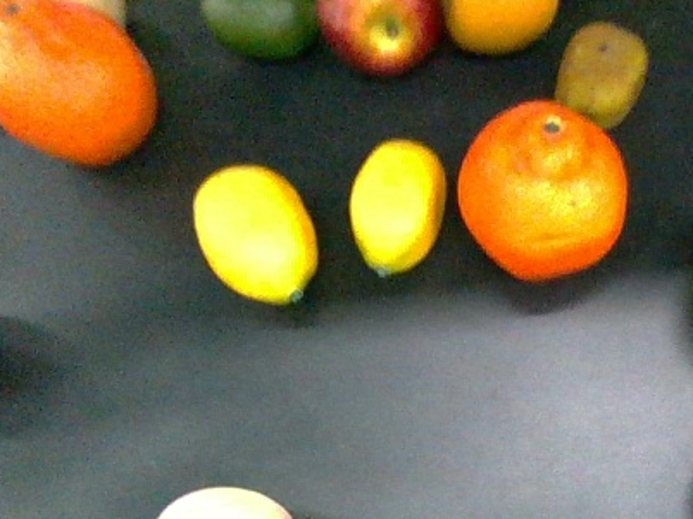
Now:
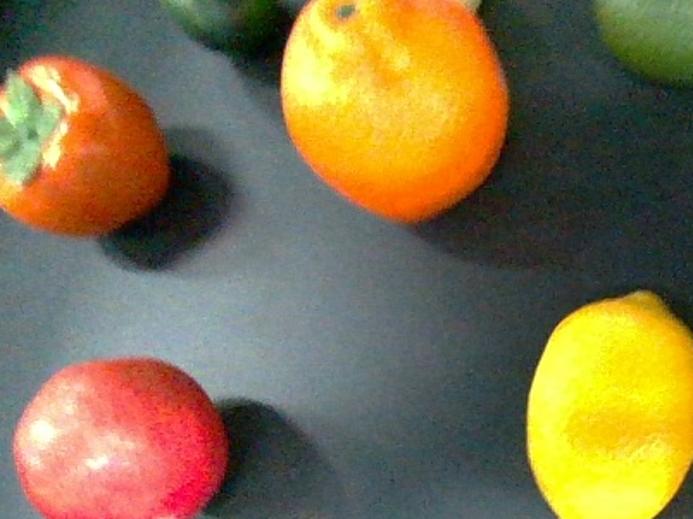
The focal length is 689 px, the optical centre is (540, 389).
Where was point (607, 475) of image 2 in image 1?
[246, 254]
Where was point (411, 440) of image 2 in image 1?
[126, 303]
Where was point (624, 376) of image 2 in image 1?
[245, 198]
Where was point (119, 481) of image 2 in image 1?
out of view
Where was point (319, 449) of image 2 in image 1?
[54, 327]
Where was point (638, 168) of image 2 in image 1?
[255, 111]
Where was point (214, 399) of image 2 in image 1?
out of view
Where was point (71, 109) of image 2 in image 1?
out of view
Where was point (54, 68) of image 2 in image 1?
out of view
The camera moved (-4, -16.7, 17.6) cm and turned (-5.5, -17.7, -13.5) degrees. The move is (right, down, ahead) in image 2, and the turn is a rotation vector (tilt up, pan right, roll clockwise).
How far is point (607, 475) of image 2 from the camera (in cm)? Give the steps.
Same point in image 1: (246, 254)
Lens distortion: small
Corrected for the turn = (246, 254) rotated by (5.5, 17.7, 13.5) degrees = (513, 158)
Disparity in y = 158 - 475 = -317 px
Pixels from centre = 158 - 389 = -231 px
Depth = (focal length * move down - pixels from centre * move ahead) / disparity = (689 * (-16.7) - (-231) * 17.6) / (-317) = (-11506.3 - (-4065.6)) / (-317) = -7440.7 / (-317) = 23.5 cm
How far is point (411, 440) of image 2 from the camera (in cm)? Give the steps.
Same point in image 1: (126, 303)
Lens distortion: small
Corrected for the turn = (126, 303) rotated by (5.5, 17.7, 13.5) degrees = (405, 187)
Disparity in y = 187 - 440 = -253 px
Pixels from centre = 187 - 389 = -202 px
Depth = (focal length * move down - pixels from centre * move ahead) / disparity = (689 * (-16.7) - (-202) * 17.6) / (-253) = (-11506.3 - (-3555.2)) / (-253) = -7951.1 / (-253) = 31.4 cm
